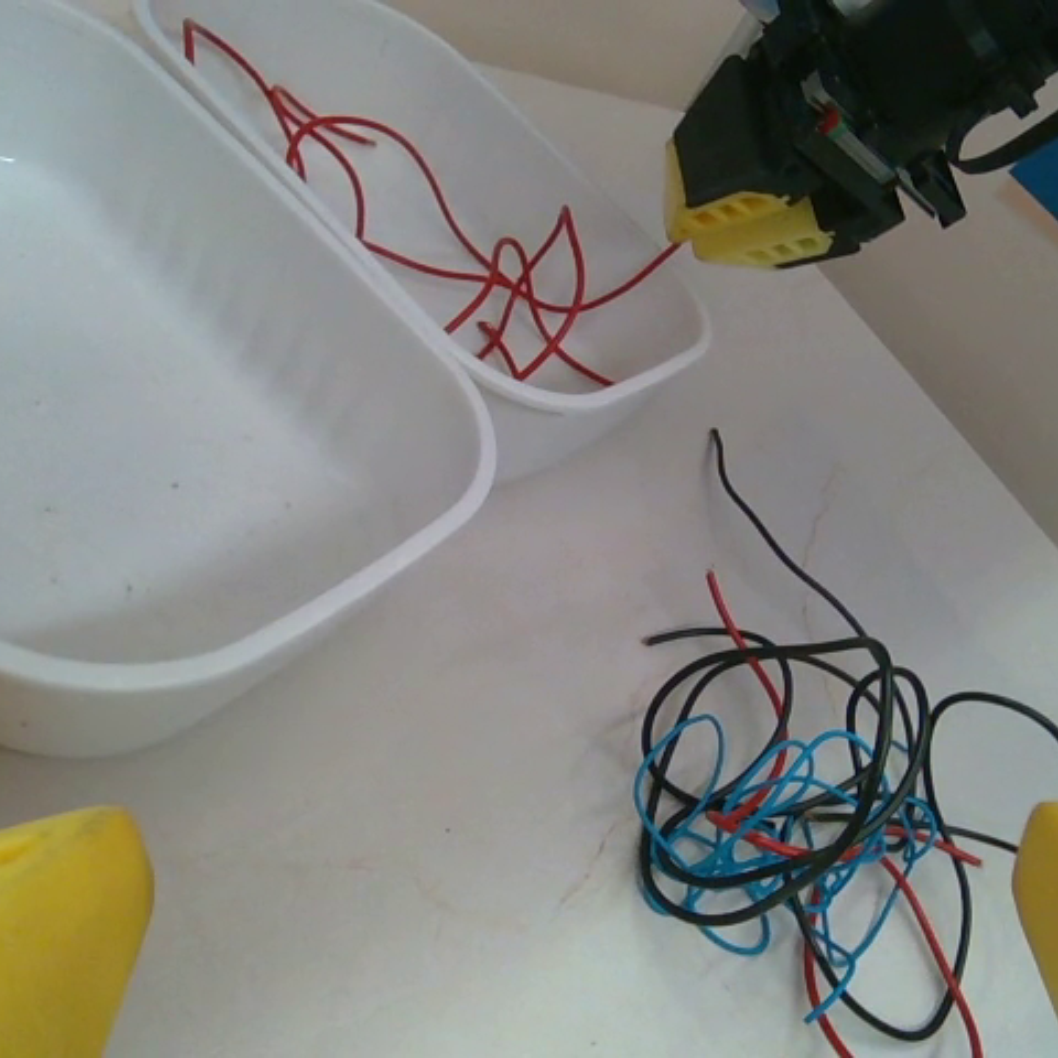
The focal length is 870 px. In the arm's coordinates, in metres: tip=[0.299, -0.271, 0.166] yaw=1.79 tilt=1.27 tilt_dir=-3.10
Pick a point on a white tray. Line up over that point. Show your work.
White tray: pixel (159, 435)
Where the gripper would land: below the picture
Offset right in the picture ≈ -0.075 m
Offset up in the picture ≈ 0.175 m
Picture right, in the arm's axes = (cos(yaw), sin(yaw)) = (cos(1.79), sin(1.79)) = (-0.217, 0.976)
Picture up, in the arm's axes = (-sin(yaw), cos(yaw)) = (-0.976, -0.217)
Move = offset right × picture right + offset up × picture up = -0.075 × (-0.217, 0.976) + 0.175 × (-0.976, -0.217) = (-0.155, -0.111) m
Goal = tip + move = (0.299, -0.271) + (-0.155, -0.111) = (0.144, -0.382) m
Length of the move = √((-0.155)² + (-0.111)²) = 0.191 m
Lined up before moving (within 0.02 m)? 0.191 ≥ 0.02, so no
